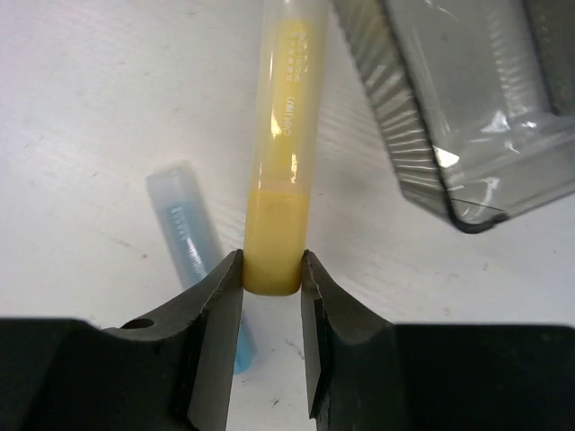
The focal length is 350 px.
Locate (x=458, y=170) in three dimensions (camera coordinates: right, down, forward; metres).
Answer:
(0.088, -0.026, 0.181)

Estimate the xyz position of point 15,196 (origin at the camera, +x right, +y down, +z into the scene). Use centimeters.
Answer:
(-15.5, -1.4, 19.8)

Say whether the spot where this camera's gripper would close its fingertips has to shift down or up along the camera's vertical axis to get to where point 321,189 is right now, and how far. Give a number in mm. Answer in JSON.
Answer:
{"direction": "up", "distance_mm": 33}

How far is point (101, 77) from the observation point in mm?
184

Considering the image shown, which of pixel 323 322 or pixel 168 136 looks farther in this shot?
pixel 168 136

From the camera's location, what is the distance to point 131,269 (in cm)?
20.1

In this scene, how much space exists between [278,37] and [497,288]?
0.169 m

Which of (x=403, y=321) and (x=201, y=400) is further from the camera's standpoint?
(x=403, y=321)

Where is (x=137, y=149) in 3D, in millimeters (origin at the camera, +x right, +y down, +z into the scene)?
(-82, -39, 189)

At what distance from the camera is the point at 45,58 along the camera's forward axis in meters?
0.184

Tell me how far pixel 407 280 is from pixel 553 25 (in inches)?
5.26

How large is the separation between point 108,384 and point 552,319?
227 mm

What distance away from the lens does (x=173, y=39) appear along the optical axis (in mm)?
179

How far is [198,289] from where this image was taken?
0.327 feet

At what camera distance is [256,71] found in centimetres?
17.9

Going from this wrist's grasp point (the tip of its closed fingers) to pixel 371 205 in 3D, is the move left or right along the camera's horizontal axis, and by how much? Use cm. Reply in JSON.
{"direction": "right", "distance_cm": 5.1}

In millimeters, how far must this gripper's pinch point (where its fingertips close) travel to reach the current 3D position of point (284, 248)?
18

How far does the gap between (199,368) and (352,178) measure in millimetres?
137

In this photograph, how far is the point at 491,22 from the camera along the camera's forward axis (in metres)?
0.168

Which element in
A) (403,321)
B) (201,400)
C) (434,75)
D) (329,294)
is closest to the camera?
(201,400)

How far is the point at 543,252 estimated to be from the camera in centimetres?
18.5

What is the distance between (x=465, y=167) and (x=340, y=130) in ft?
0.222

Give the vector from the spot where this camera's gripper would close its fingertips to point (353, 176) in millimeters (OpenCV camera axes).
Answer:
(41, -40, 35)

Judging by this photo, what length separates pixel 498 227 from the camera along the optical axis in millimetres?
185

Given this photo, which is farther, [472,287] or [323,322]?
[472,287]

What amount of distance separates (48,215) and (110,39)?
102mm

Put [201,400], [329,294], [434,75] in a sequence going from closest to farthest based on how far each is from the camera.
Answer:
[201,400] → [329,294] → [434,75]
